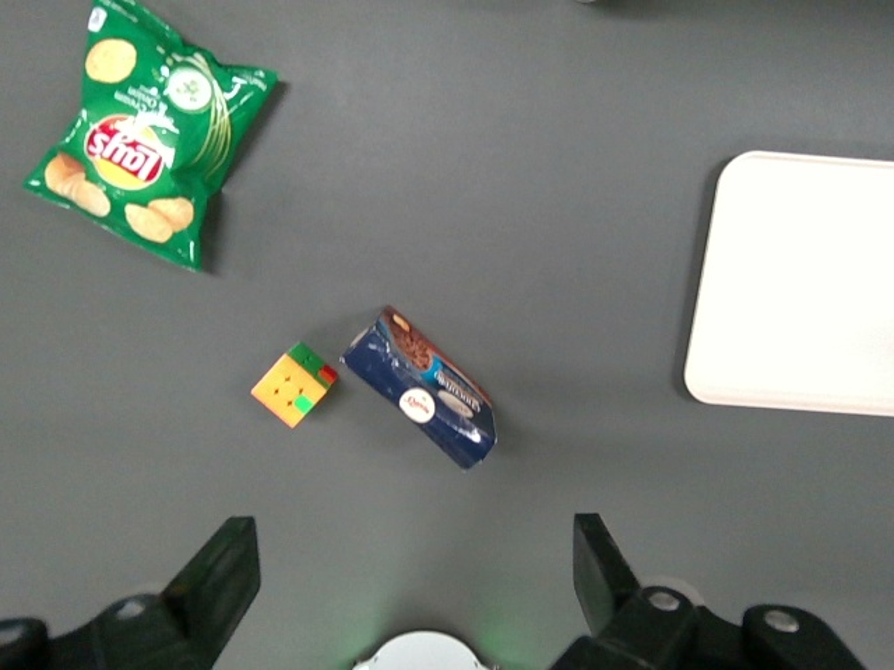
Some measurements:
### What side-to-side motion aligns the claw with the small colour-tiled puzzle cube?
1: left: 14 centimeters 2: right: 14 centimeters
1: left: 14 centimeters

